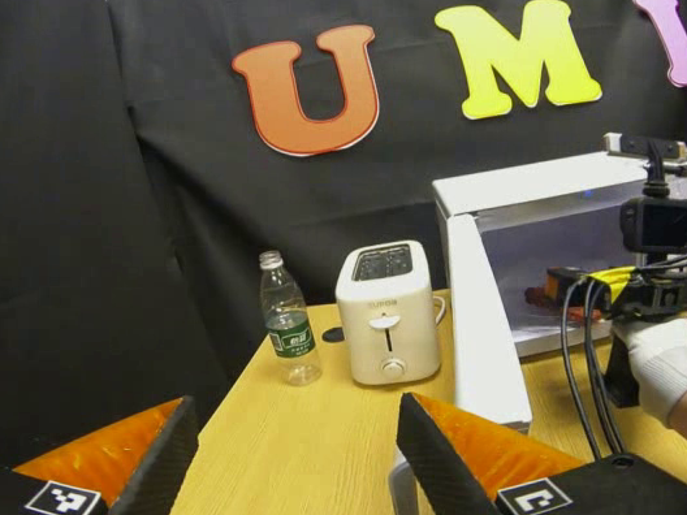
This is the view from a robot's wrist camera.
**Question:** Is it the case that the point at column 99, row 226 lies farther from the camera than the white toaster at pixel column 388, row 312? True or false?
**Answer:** True.

